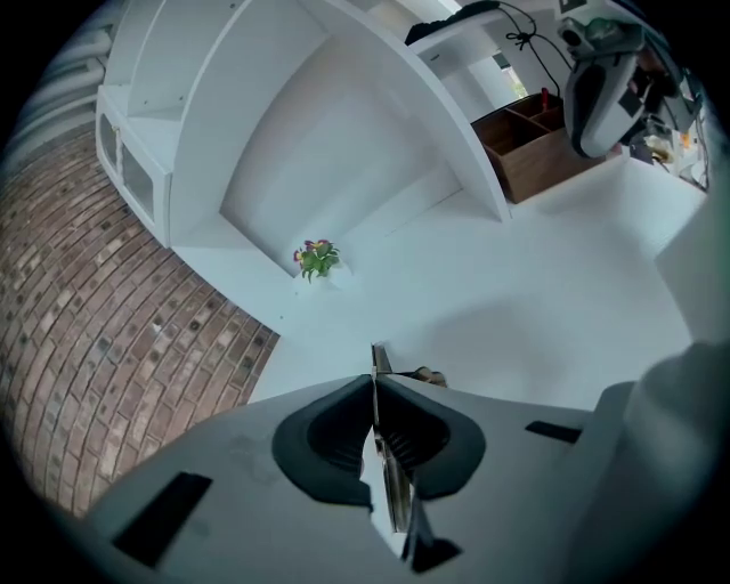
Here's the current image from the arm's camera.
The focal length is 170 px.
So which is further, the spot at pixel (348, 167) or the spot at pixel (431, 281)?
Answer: The spot at pixel (348, 167)
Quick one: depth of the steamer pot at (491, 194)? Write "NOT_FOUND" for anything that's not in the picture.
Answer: NOT_FOUND
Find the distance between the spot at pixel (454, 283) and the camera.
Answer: 0.212m
